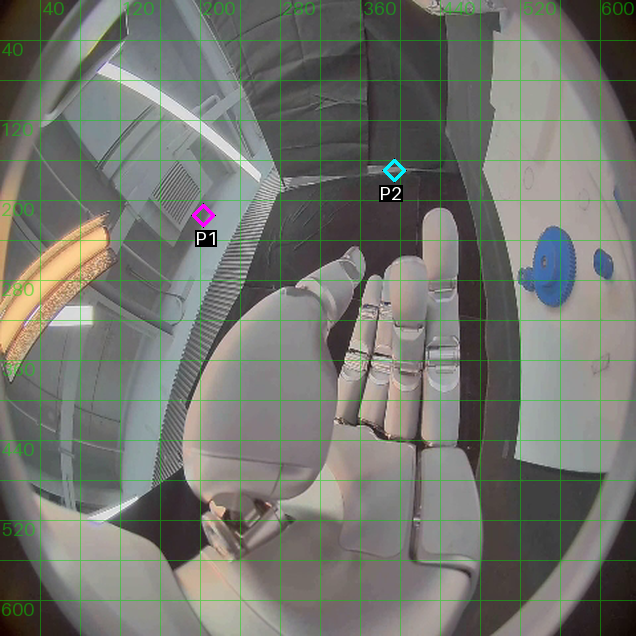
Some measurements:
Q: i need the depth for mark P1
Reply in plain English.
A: Roughly 1.83m from the viewpoint.
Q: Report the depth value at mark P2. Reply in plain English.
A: The camera is 0.97m from mark P2.
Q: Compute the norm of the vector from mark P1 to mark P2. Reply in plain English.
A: It's about 2.15m.
